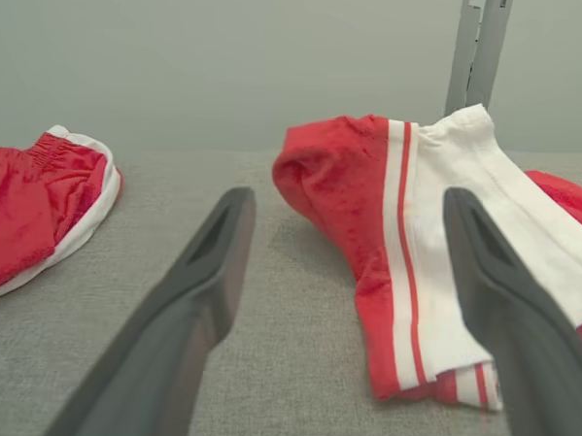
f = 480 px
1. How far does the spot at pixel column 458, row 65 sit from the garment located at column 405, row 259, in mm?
The real-world distance between the garment located at column 405, row 259 and the spot at pixel column 458, row 65 is approximately 560 millimeters.
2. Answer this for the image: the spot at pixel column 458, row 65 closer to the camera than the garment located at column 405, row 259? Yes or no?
No
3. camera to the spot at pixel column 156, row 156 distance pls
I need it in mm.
Looking through the camera, the spot at pixel column 156, row 156 is about 465 millimeters away.
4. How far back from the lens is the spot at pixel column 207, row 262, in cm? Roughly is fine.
The spot at pixel column 207, row 262 appears at a camera distance of 8 centimeters.
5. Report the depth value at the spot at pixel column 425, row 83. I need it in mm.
The spot at pixel column 425, row 83 appears at a camera distance of 730 millimeters.
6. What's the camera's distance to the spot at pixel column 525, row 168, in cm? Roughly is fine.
The spot at pixel column 525, row 168 sits 45 centimeters from the camera.
